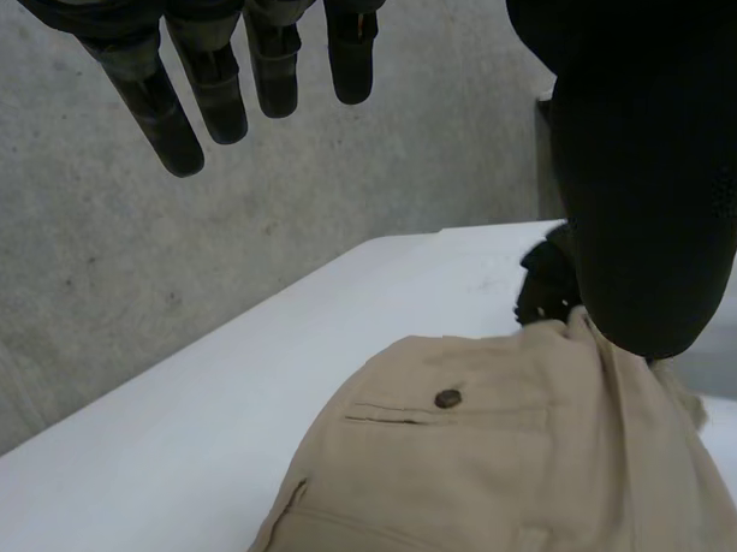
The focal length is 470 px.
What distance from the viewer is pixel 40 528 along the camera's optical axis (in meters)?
0.381

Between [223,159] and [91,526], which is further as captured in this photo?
[223,159]

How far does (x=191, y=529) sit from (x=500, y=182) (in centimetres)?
131.4

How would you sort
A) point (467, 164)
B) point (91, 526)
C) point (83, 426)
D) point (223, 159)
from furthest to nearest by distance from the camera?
point (467, 164)
point (223, 159)
point (83, 426)
point (91, 526)

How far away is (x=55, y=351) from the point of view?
0.581 meters

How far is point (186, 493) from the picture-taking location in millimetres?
368

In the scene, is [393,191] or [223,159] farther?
[393,191]

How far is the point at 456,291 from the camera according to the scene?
58.7cm

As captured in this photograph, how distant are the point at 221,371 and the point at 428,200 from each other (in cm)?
73.8

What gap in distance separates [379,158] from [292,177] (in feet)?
0.819

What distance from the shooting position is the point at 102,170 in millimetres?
619

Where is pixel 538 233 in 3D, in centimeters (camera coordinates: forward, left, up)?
(69.1, -24.8, 6.2)

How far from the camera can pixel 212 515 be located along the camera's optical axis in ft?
1.103

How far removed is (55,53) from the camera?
22.85 inches

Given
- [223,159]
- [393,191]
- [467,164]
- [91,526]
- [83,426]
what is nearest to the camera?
[91,526]

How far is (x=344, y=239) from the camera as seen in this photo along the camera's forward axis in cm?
95.1

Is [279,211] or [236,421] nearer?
[236,421]

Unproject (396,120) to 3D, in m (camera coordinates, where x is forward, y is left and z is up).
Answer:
(1.068, -0.063, 0.351)

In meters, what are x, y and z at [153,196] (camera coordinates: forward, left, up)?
(0.669, 0.306, 0.113)

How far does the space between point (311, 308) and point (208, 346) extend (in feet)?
0.516

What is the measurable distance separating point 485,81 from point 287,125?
0.765 m

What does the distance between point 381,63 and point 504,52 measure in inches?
24.20

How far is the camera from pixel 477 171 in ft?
4.394
